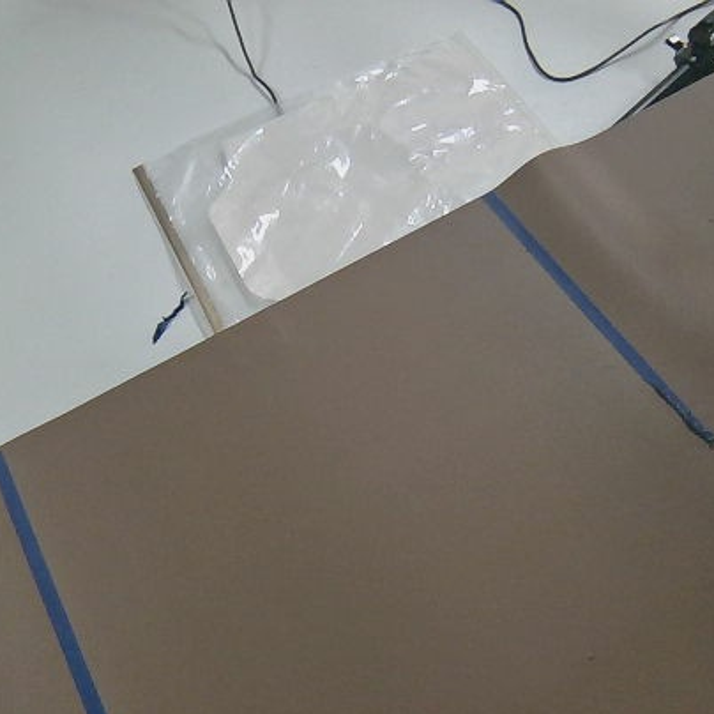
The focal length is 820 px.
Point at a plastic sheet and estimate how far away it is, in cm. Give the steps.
Location: (280, 202)
Edges: (184, 246), (503, 83)
Size in the image = sqrt((503 - 184)^2 + (246 - 83)^2) = 358 px
Physical size ≈ 36.3 cm
Depth = focal length * physical size / size in the image = 820 * 36.3 / 358 = 83.1 cm
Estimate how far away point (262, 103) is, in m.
0.84
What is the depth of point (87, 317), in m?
0.73
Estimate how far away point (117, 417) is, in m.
0.57
